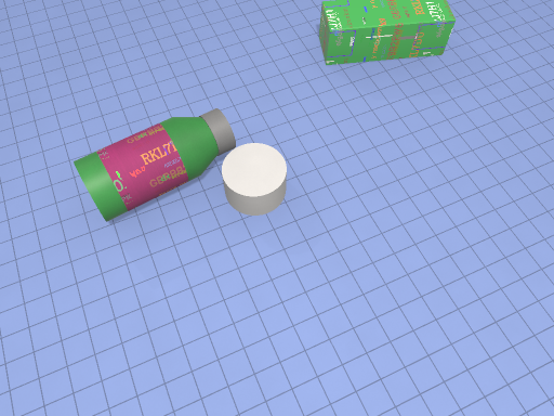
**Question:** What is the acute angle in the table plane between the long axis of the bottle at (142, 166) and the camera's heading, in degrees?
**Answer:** 58°

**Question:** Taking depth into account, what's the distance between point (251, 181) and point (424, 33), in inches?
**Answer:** 7.6 inches

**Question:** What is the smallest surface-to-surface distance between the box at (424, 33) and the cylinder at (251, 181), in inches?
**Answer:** 4.4 inches

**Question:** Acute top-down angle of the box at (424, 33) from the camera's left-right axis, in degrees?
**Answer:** 7°

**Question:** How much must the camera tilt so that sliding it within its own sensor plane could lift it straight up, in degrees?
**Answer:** 60°

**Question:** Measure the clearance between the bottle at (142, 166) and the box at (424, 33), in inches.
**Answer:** 4.3 inches

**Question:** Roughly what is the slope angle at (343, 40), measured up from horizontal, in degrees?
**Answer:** 90°

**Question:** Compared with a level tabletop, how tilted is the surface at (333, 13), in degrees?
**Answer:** 0°

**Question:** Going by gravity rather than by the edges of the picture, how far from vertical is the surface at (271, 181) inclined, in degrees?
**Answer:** 90°

